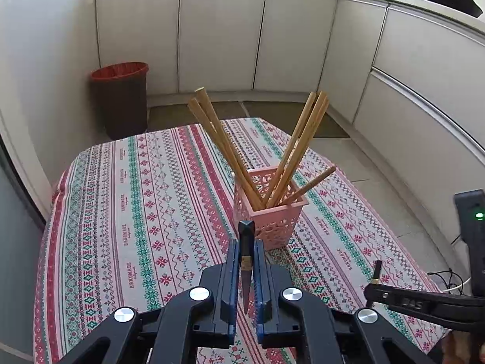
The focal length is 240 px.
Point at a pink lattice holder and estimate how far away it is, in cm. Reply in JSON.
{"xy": [275, 224], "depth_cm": 30.8}
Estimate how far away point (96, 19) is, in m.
0.738
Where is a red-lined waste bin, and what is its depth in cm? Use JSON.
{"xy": [118, 86], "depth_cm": 78.0}
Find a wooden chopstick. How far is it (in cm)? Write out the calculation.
Position in the image: (303, 120)
Opposite edges: (264, 204), (315, 93)
Size in the image = sqrt((315 - 264)**2 + (204 - 93)**2) = 122 px
True size ~ 16.9 cm
Distance from the camera = focal length * true size / size in the image = 240 * 16.9 / 122 = 33.2 cm
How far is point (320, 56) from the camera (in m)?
1.181
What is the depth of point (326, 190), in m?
0.466
